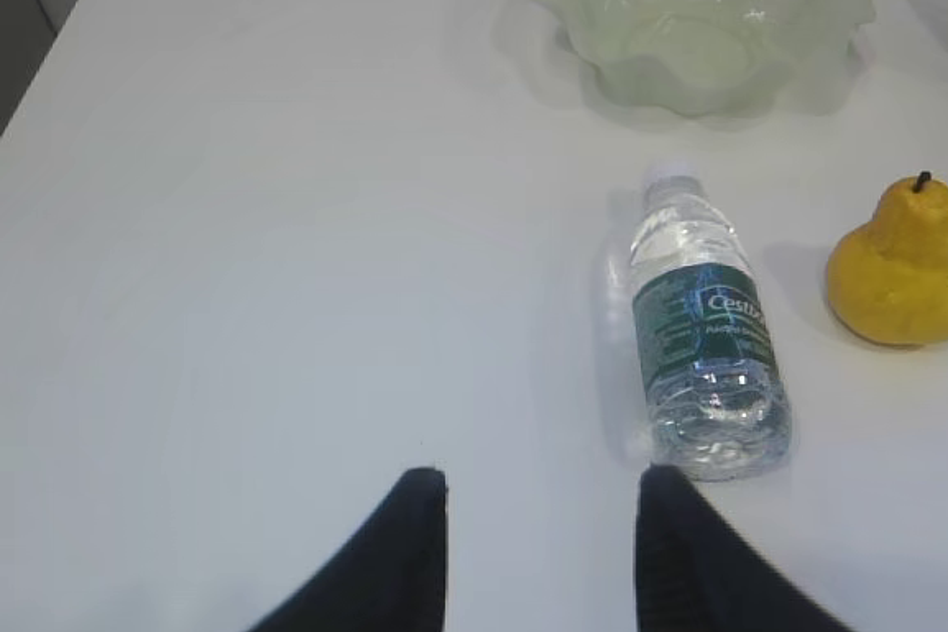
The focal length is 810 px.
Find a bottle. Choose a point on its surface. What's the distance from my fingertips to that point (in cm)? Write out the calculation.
Where the fingertips would meet: pixel (541, 526), depth ≈ 12.0 cm
Bottle: pixel (717, 404), depth ≈ 33.0 cm
Ahead = object depth - fingertip depth = 33.0 - 12.0 = 21.0 cm
Right of the fingertips ≈ 7.6 cm
Down from the fingertips ≈ 0.6 cm
Straight-line distance = √(ahead² + right² + down²) = √(21.0² + 7.6² + 0.6²) = 22.3 cm
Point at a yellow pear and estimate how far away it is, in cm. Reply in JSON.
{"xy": [907, 278], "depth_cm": 37.7}
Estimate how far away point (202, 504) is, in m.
0.358
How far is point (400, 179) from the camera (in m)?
0.488
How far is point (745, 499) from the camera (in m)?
0.364
